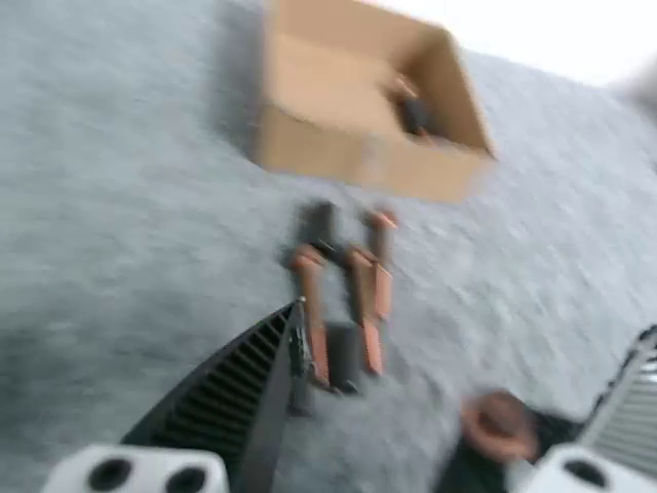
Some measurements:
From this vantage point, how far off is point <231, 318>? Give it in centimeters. It's about 24.2 centimeters away.
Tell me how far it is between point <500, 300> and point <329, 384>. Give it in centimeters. Somewhere around 14.0 centimeters.
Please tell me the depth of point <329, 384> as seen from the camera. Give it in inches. It's 9.3 inches away.
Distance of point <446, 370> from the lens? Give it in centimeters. Roughly 26.5 centimeters from the viewpoint.
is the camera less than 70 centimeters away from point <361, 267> yes
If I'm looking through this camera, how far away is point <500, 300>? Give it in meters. I'd say 0.309 meters.
